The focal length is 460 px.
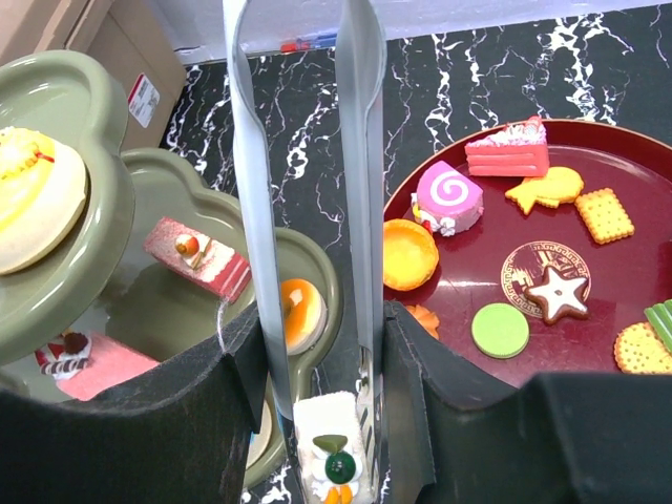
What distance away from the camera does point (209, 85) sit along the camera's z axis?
61.9 cm

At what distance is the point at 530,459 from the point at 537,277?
14.76 inches

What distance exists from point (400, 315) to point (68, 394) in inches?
8.23

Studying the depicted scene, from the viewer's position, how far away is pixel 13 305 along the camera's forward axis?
0.192m

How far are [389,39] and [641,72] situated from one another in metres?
0.281

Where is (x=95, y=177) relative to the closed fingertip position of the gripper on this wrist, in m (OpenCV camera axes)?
(-0.104, -0.052, 0.057)

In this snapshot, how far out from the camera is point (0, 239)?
18.6 centimetres

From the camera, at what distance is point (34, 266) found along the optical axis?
20.1cm

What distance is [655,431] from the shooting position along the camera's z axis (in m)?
0.031

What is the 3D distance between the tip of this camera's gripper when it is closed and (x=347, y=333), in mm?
263

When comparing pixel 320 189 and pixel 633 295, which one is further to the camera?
pixel 320 189

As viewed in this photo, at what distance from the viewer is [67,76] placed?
0.251 m

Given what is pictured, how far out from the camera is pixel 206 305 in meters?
0.300

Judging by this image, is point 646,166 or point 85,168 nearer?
point 85,168

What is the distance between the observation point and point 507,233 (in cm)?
40.3

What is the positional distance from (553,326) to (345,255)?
0.195 m

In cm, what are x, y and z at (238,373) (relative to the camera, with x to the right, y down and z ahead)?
(-2.0, 2.5, 9.6)

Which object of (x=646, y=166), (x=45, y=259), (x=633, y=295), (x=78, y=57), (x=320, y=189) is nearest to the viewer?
(x=45, y=259)

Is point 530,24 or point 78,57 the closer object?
point 78,57

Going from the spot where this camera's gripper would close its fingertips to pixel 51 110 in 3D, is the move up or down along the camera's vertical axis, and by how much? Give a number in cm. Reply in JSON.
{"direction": "up", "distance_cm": 9.6}

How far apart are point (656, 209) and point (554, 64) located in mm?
196

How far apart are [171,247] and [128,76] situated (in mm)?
324

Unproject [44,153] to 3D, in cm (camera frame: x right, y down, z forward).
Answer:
(-12.7, -4.3, 20.1)

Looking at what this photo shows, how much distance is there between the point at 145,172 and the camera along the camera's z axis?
36.0 cm

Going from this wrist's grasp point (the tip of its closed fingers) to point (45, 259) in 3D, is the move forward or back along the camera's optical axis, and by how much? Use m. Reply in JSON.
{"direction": "forward", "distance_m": 0.052}

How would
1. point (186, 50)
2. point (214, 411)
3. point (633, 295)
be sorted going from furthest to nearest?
point (186, 50)
point (633, 295)
point (214, 411)

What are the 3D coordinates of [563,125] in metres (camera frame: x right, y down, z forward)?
(0.210, -0.117, 0.413)
